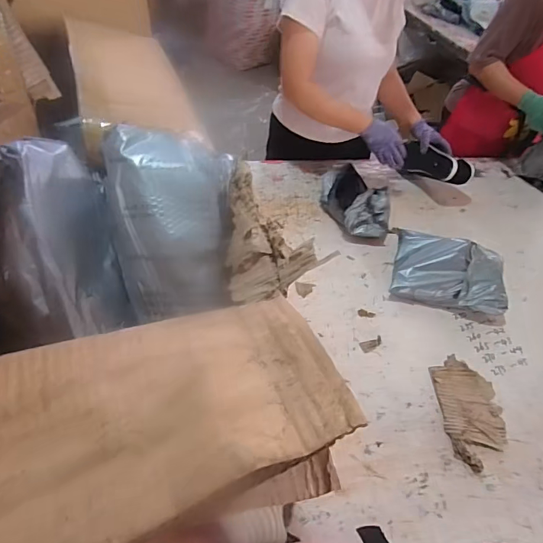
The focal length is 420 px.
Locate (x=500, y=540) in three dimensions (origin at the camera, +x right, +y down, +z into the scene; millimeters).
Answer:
(369, 434, 677)

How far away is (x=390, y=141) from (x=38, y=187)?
1002 millimetres

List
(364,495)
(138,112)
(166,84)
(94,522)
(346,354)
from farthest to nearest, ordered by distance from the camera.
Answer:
(346,354) → (364,495) → (166,84) → (138,112) → (94,522)

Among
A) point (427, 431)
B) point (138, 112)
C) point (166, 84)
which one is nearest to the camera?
point (138, 112)

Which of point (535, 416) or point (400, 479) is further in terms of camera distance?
point (535, 416)

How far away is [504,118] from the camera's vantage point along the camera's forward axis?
4.797 feet

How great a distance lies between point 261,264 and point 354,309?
24.49 inches

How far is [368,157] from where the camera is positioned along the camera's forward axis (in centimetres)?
145.3

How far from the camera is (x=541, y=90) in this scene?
1.407 m

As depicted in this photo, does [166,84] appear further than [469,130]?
No

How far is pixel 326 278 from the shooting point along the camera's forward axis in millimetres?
1016

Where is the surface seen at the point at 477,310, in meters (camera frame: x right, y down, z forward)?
(0.484, 0.091, 0.985)

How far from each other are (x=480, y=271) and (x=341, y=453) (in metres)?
0.548

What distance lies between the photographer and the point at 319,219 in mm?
1177

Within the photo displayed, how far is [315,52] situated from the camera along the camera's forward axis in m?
1.113

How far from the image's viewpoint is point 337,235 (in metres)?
1.151

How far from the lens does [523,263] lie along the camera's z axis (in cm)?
120.6

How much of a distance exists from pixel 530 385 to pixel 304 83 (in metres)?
0.926

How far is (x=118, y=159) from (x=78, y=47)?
0.264 metres

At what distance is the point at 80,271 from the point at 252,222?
0.171 m

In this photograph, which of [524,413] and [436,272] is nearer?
[524,413]

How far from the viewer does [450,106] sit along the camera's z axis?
61.77 inches

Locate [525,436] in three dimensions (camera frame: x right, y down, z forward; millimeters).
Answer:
(483, 313, 797)
